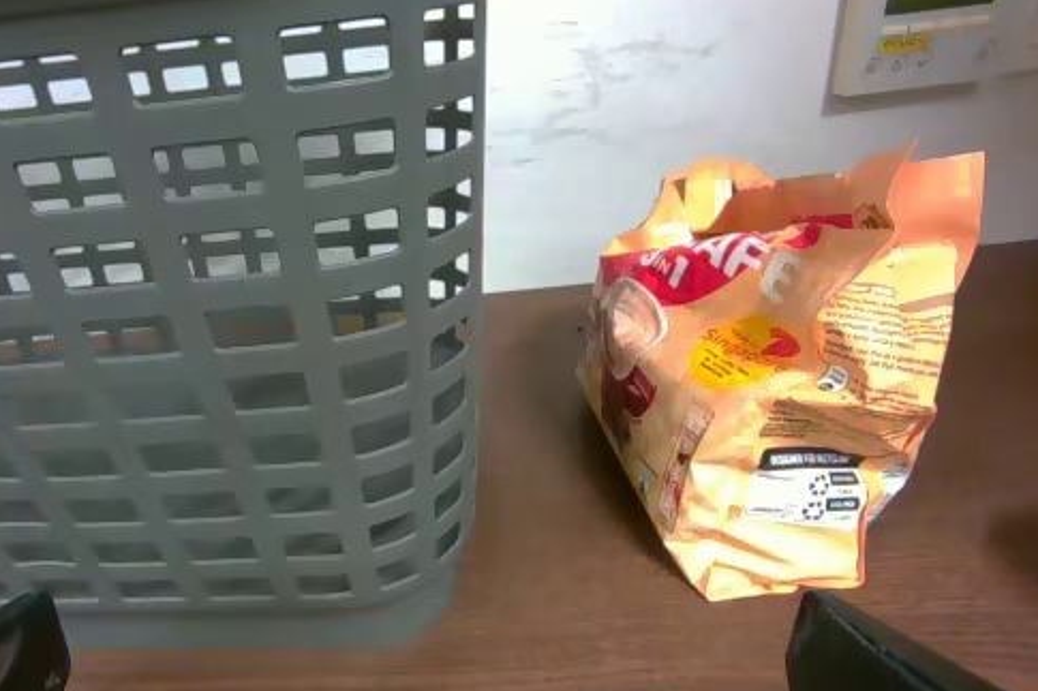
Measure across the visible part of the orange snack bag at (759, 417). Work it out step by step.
True size ≈ 18.5 cm
Opposite edges: (727, 601), (802, 177)
Size in the image = √((802 − 727)² + (601 − 177)²) = 431 px
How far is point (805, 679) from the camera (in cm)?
8.5
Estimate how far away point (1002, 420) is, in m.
0.394
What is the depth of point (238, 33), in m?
0.151
